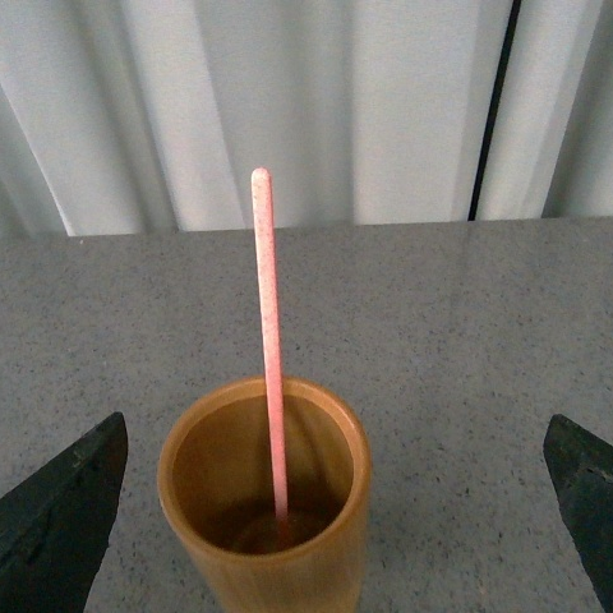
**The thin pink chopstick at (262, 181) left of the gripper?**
yes

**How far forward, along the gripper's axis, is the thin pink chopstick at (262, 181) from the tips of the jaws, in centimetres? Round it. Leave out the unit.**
11

